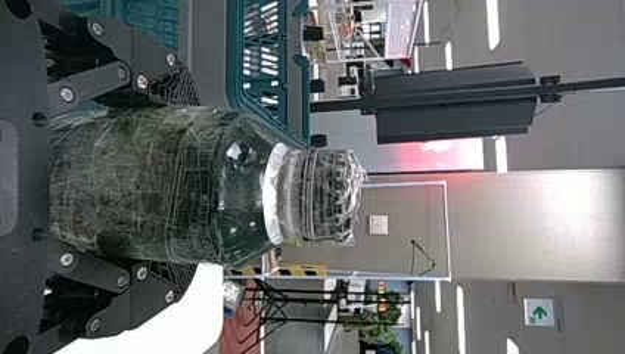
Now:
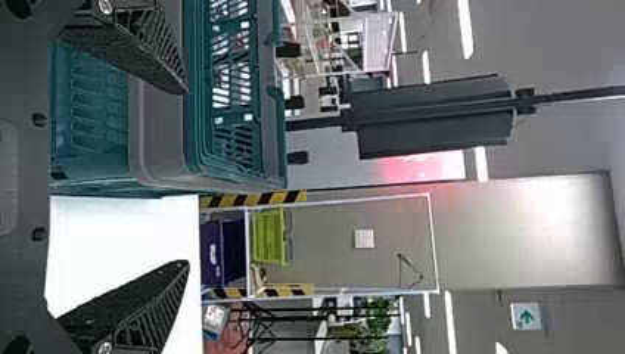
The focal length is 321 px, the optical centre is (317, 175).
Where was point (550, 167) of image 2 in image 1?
[573, 161]
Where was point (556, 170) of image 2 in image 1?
[580, 164]
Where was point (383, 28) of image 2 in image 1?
[407, 16]
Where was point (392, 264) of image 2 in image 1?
[405, 250]
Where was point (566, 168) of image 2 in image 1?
[591, 163]
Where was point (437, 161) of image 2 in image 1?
[455, 150]
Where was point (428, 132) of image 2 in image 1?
[447, 117]
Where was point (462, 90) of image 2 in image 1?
[484, 76]
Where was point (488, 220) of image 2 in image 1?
[505, 211]
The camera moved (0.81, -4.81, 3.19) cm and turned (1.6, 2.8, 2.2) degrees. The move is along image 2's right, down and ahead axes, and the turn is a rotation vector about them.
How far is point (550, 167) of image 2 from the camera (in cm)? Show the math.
Same point in image 1: (573, 161)
Lens distortion: small
Without the rotation = (573, 161) rotated by (-1.6, -2.8, -2.2) degrees = (547, 161)
Disparity in y = 161 - 167 = -6 px, too small to triangulate
Depth ~ 250.3 cm
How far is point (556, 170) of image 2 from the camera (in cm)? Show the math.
Same point in image 1: (580, 164)
Lens distortion: small
Without the rotation = (580, 164) rotated by (-1.6, -2.8, -2.2) degrees = (554, 164)
Disparity in y = 164 - 170 = -6 px, too small to triangulate
Depth ~ 242.7 cm
